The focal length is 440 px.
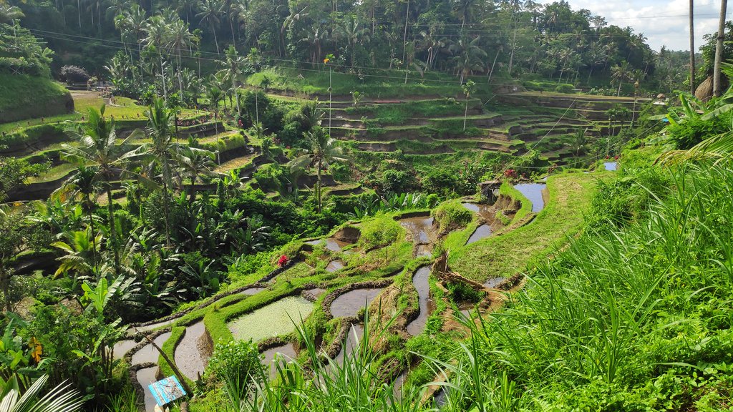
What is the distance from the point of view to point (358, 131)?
4419 cm

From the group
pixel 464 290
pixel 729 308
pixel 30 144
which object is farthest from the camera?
pixel 30 144

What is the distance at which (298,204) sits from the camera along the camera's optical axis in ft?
106

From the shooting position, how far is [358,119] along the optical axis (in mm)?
46188

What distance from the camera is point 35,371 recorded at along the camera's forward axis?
9.55m

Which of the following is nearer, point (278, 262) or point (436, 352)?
point (436, 352)

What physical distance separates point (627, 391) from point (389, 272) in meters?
13.6

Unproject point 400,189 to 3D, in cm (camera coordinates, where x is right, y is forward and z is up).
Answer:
(273, 3531, 135)

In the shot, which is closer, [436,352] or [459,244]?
[436,352]

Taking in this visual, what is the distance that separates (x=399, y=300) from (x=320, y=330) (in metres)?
2.43

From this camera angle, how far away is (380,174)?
38.9 meters

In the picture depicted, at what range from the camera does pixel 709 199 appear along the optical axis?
4.62 meters

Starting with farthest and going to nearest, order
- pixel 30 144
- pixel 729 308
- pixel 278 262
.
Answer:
pixel 30 144 > pixel 278 262 > pixel 729 308

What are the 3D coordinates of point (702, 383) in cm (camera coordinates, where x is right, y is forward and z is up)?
(233, 305, -123)

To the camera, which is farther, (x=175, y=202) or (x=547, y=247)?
(x=175, y=202)

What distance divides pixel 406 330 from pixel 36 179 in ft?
85.8

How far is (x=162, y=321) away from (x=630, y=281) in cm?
1552

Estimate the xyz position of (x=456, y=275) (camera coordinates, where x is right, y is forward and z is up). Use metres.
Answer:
(2.40, 11.74, -1.86)

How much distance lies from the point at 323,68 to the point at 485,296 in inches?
1884

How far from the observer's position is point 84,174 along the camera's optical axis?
15758 millimetres

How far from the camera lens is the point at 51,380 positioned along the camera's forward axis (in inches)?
399

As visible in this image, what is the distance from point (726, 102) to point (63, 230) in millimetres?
25645

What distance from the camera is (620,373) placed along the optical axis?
3.48 m
